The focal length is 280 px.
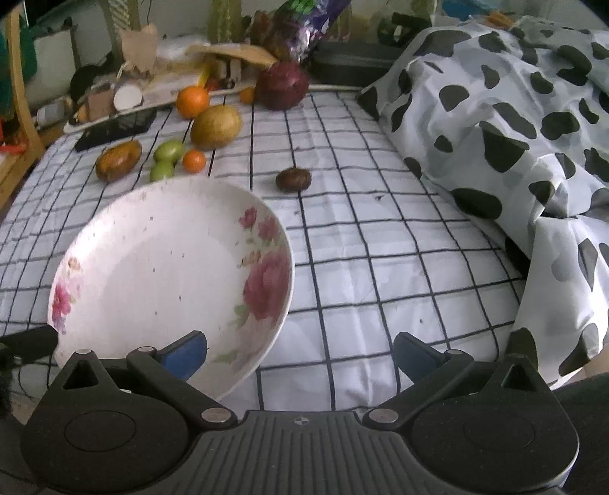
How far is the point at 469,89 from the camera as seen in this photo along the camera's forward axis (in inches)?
11.10

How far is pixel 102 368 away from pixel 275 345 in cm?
13.1

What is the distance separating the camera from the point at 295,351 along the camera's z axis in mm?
187

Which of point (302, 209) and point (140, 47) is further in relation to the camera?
point (140, 47)

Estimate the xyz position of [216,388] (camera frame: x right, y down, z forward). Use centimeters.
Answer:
(-4.8, 7.1, 14.8)

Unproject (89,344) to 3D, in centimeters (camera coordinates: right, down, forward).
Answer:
(-16.3, 6.1, 16.9)

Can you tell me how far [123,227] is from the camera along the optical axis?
0.744 ft

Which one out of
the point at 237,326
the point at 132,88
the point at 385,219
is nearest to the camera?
the point at 237,326

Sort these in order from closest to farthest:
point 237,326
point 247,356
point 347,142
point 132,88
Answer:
point 247,356
point 237,326
point 347,142
point 132,88

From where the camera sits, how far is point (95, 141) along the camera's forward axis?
0.338 m

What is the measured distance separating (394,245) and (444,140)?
167 mm

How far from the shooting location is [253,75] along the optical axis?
0.445 meters

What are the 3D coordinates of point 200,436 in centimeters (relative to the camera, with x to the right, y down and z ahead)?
(-2.1, 3.5, 4.8)

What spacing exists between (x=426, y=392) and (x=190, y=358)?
3.46 inches

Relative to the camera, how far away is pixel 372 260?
0.228 metres

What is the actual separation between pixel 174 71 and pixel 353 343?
552mm

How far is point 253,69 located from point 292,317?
48.3 cm

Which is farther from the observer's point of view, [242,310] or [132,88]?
[132,88]

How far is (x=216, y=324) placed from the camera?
190mm

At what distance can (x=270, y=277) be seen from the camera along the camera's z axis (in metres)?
0.200

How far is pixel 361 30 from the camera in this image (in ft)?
1.581

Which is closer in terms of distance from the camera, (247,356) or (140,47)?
(247,356)

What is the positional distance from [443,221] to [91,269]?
336mm
